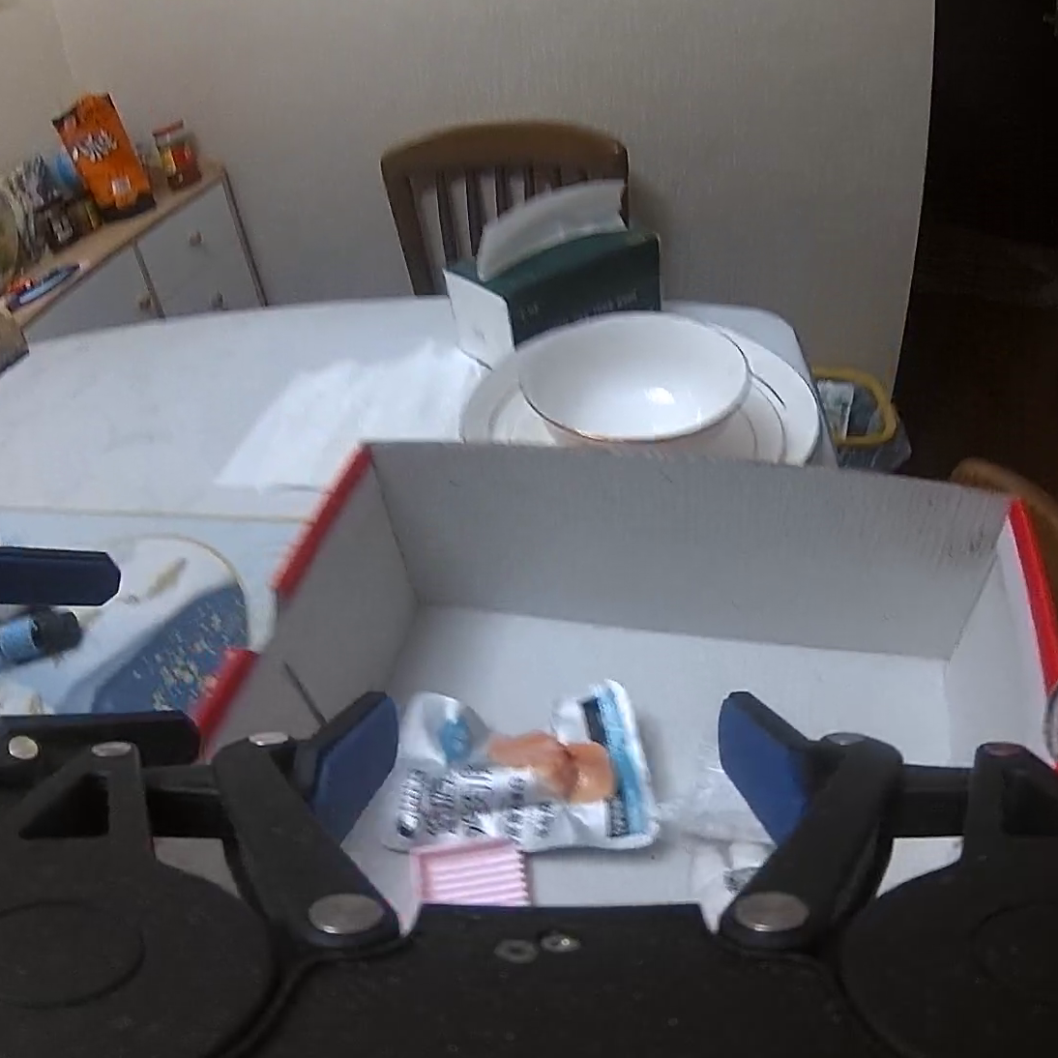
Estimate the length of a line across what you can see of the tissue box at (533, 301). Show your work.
Actual size ≈ 16.2 cm
Opposite edges: (455, 318), (658, 276)
Size in the image = √((658 - 455)² + (318 - 276)²) = 207 px
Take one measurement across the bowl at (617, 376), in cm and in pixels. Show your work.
Actual size ≈ 11.9 cm
Opposite edges: (518, 378), (750, 378)
Size in the image = 750 - 518 = 232 px
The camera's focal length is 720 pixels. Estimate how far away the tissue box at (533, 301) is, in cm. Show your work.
Depth = focal length · actual size / size in the image = 720 · 16.2 / 207 = 56.3 cm
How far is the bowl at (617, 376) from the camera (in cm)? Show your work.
Depth = focal length · actual size / size in the image = 720 · 11.9 / 232 = 36.9 cm
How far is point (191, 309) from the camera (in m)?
1.175
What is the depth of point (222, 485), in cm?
48.2
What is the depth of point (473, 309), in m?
0.514
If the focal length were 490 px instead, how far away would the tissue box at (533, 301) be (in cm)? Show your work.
Depth = focal length · actual size / size in the image = 490 · 16.2 / 207 = 38.3 cm
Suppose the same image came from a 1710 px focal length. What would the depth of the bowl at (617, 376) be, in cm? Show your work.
Depth = focal length · actual size / size in the image = 1710 · 11.9 / 232 = 87.7 cm
